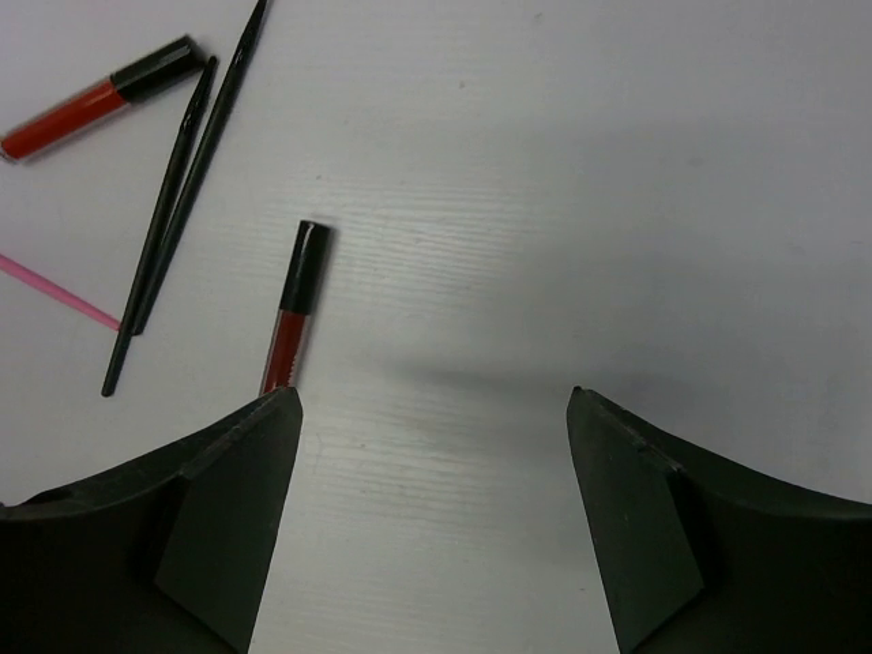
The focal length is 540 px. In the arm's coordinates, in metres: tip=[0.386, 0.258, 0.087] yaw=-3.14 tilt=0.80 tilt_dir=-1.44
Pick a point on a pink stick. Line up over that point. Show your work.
Pink stick: at (34, 279)
Where the gripper would land: (458, 362)
Offset right in the image ≈ -0.198 m
Offset up in the image ≈ 0.037 m
Image right, in the arm's axes = (cos(yaw), sin(yaw)) = (cos(-3.14), sin(-3.14)) = (-1.000, -0.002)
Image up, in the arm's axes = (-sin(yaw), cos(yaw)) = (0.002, -1.000)
Move = offset right × image right + offset up × image up = -0.198 × (-1.000, -0.002) + 0.037 × (0.002, -1.000) = (0.198, -0.037) m
Goal = tip + move = (0.386, 0.258) + (0.198, -0.037) = (0.584, 0.221) m
Length of the move = √(0.198² + (-0.037)²) = 0.201 m
Lined up before the move (within 0.02 m)? 0.201 ≥ 0.02, so no
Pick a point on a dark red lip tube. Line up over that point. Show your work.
Dark red lip tube: at (141, 81)
Where the gripper would land: (458, 362)
Offset right in the image ≈ -0.132 m
Offset up in the image ≈ 0.119 m
Image right, in the arm's axes = (cos(yaw), sin(yaw)) = (cos(-3.14), sin(-3.14)) = (-1.000, -0.002)
Image up, in the arm's axes = (-sin(yaw), cos(yaw)) = (0.002, -1.000)
Move = offset right × image right + offset up × image up = -0.132 × (-1.000, -0.002) + 0.119 × (0.002, -1.000) = (0.132, -0.119) m
Goal = tip + move = (0.386, 0.258) + (0.132, -0.119) = (0.518, 0.139) m
Length of the move = √(0.132² + (-0.119)²) = 0.178 m
Lined up before the move (within 0.02 m)? 0.178 ≥ 0.02, so no
